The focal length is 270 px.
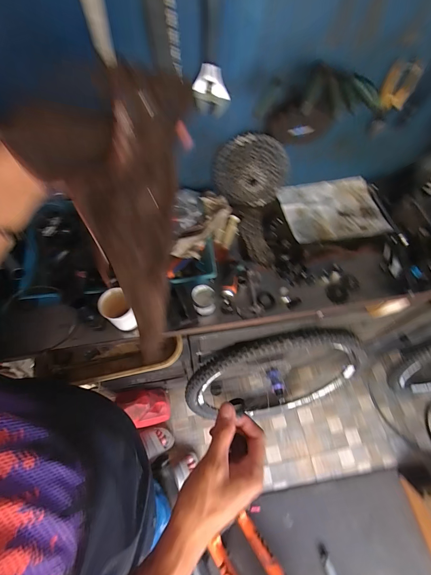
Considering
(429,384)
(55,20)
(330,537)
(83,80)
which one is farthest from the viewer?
(429,384)

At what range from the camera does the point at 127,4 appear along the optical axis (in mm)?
457

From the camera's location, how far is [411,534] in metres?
1.170

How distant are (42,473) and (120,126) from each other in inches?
12.07

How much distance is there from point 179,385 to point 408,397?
45.25 inches

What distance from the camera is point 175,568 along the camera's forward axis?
24.9 cm

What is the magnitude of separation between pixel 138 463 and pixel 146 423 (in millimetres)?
767

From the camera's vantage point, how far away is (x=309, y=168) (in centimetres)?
80.8

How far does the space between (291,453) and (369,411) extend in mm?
454

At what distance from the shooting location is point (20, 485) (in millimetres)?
228

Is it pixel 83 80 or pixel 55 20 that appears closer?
pixel 55 20

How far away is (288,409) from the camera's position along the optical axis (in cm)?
137.2

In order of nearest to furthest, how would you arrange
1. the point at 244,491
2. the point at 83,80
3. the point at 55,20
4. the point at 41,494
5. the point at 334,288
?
the point at 41,494
the point at 244,491
the point at 55,20
the point at 83,80
the point at 334,288

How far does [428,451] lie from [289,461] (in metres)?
0.666

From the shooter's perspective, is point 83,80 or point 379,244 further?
point 379,244

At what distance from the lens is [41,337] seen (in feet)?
2.045

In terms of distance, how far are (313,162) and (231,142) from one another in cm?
25.9

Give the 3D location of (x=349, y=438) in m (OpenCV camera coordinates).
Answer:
(0.649, 0.734, 1.321)

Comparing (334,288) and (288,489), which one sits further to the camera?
(288,489)

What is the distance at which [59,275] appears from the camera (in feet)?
2.152

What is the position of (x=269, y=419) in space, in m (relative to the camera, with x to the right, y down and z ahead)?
(0.269, 0.653, 1.349)

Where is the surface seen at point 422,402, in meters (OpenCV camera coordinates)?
(1.062, 0.589, 1.397)

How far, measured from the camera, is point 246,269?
0.686 meters
